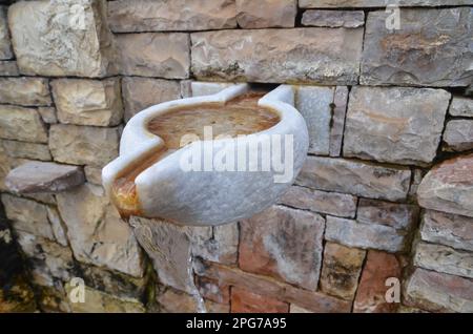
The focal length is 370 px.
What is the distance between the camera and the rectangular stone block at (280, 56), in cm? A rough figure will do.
86
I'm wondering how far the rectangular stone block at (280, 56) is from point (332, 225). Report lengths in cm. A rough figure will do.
47
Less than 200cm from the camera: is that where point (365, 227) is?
Yes
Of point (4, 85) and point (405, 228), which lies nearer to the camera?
point (405, 228)
